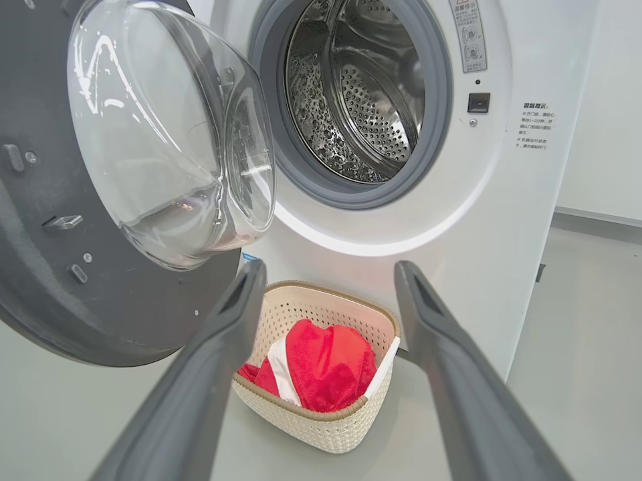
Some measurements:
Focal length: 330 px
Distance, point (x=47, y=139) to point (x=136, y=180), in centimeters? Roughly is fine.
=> about 6 centimeters
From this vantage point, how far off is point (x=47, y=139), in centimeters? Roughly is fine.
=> about 18 centimeters
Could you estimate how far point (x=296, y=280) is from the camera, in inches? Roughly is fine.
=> about 24 inches
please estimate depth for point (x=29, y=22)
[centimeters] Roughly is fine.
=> about 17 centimeters
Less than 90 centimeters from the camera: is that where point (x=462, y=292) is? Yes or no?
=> yes
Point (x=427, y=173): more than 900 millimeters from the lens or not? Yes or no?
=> no
